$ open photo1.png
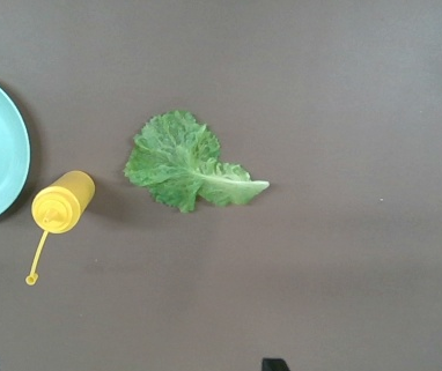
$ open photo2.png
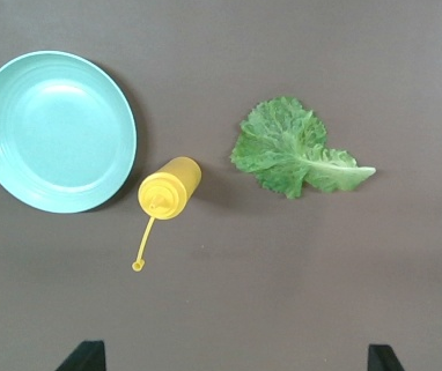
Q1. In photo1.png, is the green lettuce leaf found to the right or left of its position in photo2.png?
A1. Left.

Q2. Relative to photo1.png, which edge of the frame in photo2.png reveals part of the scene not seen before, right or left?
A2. Left.

